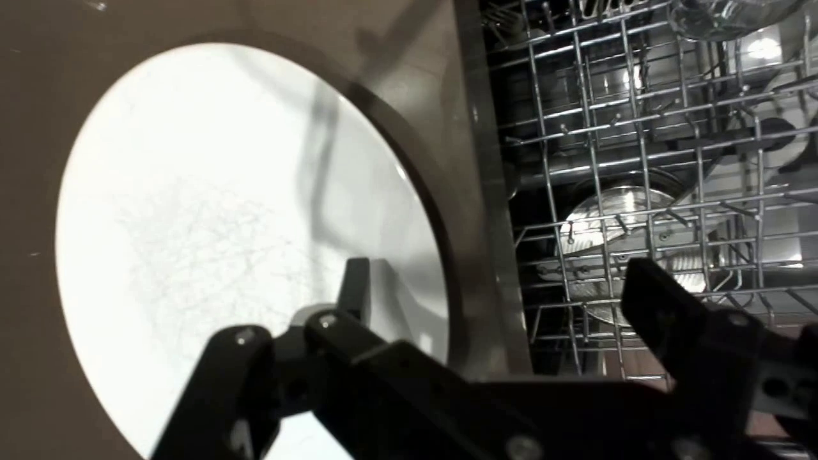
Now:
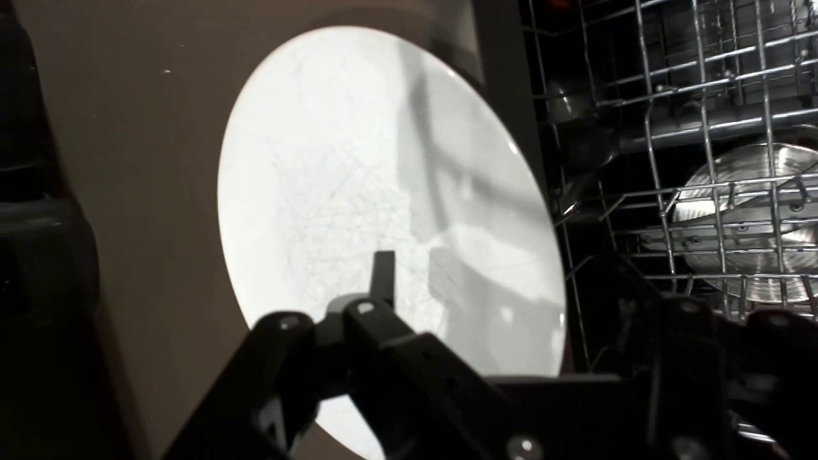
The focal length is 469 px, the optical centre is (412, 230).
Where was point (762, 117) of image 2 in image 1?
[639, 158]
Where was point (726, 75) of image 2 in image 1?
[606, 122]
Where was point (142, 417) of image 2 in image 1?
out of view
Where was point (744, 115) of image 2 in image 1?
[624, 156]
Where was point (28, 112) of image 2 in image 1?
out of view
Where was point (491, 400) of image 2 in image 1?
on the gripper
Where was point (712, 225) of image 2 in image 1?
[600, 254]
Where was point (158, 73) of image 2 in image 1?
[20, 64]
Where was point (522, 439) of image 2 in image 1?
on the gripper
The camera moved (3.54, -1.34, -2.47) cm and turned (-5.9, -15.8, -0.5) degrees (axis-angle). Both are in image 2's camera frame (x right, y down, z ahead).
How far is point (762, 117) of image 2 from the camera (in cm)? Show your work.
Same point in image 1: (639, 158)
Lens distortion: small
Without the rotation = (639, 158) rotated by (5.9, 15.8, 0.5) degrees = (839, 90)
Disparity in x = 839 − 762 = 77 px
Pixels from centre = 839 − 412 = 427 px
Depth = (focal length × move right − pixels from centre × move ahead) ÷ disparity = (469 × 3.54 − 427 × (-2.47)) ÷ 77 = (1660.26 − (-1054.69)) ÷ 77 = 2714.95 ÷ 77 = 35.3 cm
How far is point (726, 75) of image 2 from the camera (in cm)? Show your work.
Same point in image 1: (606, 122)
Lens distortion: small
Without the rotation = (606, 122) rotated by (5.9, 15.8, 0.5) degrees = (794, 47)
Disparity in x = 794 − 726 = 68 px
Pixels from centre = 794 − 412 = 382 px
Depth = (focal length × move right − pixels from centre × move ahead) ÷ disparity = (469 × 3.54 − 382 × (-2.47)) ÷ 68 = (1660.26 − (-943.54)) ÷ 68 = 2603.8 ÷ 68 = 38.3 cm
